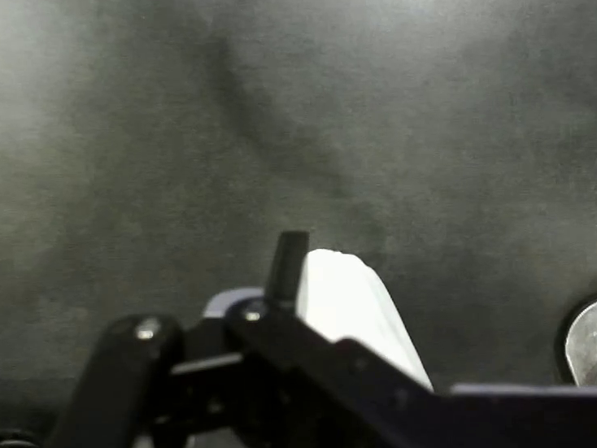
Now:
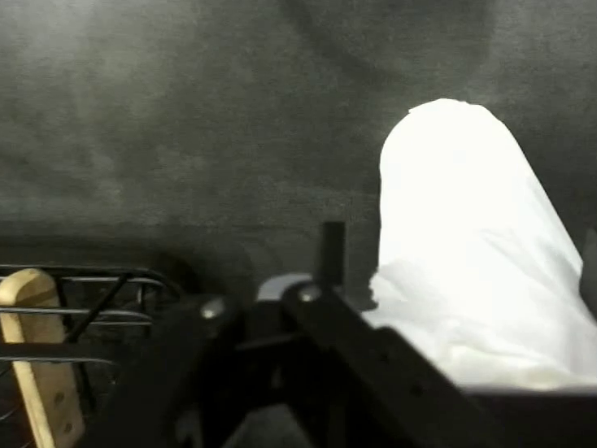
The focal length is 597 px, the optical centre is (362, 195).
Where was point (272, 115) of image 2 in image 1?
[160, 266]
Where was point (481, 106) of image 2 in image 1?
[353, 255]
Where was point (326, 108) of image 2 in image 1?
[212, 259]
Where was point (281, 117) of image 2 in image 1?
[169, 268]
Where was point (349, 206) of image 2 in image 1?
hidden
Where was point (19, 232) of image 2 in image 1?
out of view
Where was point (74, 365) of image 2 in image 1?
out of view
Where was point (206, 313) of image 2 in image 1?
on the gripper
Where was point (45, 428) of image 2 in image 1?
out of view
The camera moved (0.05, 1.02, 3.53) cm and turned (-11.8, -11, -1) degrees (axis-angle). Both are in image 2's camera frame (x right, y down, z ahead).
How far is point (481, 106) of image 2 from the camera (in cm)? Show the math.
In image 1: (353, 255)
Lens distortion: small
Without the rotation = (353, 255) rotated by (11.8, 11, 1) degrees = (469, 132)
Parallax in y = 132 - 106 = 26 px
Pixels from centre = 132 - 195 = -63 px
Depth = (focal length * move down - pixels from centre * move ahead) / parallax = (597 * 1.02 - (-63) * 3.53) / 26 = (608.94 - (-222.39)) / 26 = 831.33 / 26 = 32.0 cm
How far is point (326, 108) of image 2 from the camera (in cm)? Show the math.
In image 1: (212, 259)
Lens distortion: small
Without the rotation = (212, 259) rotated by (11.8, 11, 1) degrees = (330, 134)
Parallax in y = 134 - 108 = 26 px
Pixels from centre = 134 - 195 = -61 px
Depth = (focal length * move down - pixels from centre * move ahead) / parallax = (597 * 1.02 - (-61) * 3.53) / 26 = (608.94 - (-215.33)) / 26 = 824.27 / 26 = 31.7 cm
